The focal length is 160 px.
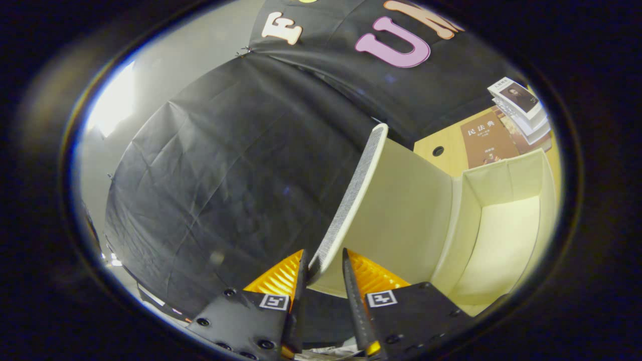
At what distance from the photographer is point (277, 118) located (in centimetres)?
69.0

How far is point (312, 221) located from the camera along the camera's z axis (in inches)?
25.35

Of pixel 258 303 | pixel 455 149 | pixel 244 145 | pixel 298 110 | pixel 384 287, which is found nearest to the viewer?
pixel 258 303

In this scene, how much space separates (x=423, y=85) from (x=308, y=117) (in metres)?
0.626

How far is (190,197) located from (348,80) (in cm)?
103.2

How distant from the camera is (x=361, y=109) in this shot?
2.804ft

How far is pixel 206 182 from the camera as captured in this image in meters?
0.519

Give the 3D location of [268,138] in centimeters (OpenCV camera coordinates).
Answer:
(-24.2, -23.9, 65.3)

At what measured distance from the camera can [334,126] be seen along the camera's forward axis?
0.803 m

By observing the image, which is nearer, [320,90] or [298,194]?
[298,194]

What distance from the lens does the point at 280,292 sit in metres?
0.077

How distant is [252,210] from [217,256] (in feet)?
0.836

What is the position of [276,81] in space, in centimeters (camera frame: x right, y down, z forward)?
(-27.7, -69.6, 73.1)

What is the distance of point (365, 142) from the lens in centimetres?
83.3

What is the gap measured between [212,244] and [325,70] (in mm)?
1161

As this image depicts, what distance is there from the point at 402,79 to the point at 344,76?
32.9 centimetres

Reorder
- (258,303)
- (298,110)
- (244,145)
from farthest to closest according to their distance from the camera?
(298,110) → (244,145) → (258,303)

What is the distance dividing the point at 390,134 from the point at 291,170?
0.649m

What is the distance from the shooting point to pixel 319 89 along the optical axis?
0.781 meters

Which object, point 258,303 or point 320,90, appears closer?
point 258,303

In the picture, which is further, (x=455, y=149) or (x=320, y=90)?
(x=320, y=90)

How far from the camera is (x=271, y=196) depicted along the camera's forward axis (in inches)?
23.90

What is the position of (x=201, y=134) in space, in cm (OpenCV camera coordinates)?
(-54.4, -26.5, 53.9)
